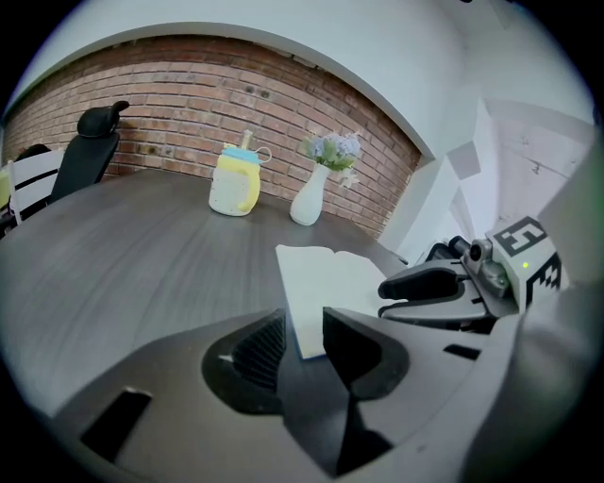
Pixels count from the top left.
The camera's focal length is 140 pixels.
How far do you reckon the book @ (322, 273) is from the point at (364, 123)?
845 millimeters.
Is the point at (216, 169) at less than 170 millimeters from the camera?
No.
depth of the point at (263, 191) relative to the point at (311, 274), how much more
423 millimeters.
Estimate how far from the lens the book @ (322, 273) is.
267 millimeters.
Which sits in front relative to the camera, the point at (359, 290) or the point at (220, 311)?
The point at (220, 311).
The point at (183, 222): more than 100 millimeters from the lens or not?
Yes.
